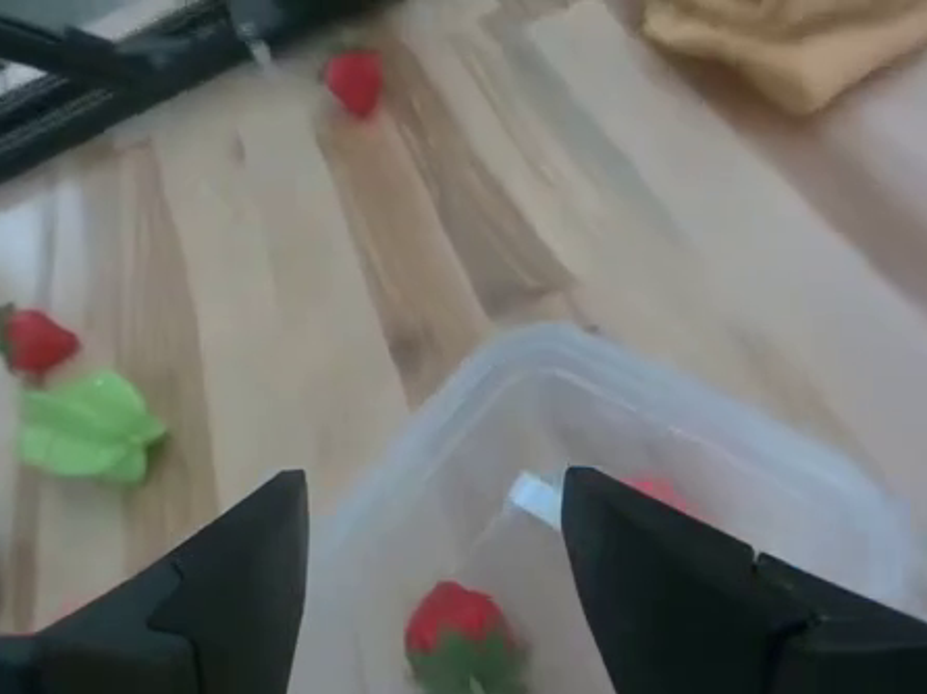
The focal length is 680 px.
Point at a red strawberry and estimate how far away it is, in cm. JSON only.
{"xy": [354, 75], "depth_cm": 37.9}
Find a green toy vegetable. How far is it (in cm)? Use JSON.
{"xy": [90, 429], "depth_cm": 27.6}
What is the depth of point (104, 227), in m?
0.413
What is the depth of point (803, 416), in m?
0.222
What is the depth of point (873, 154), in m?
0.266
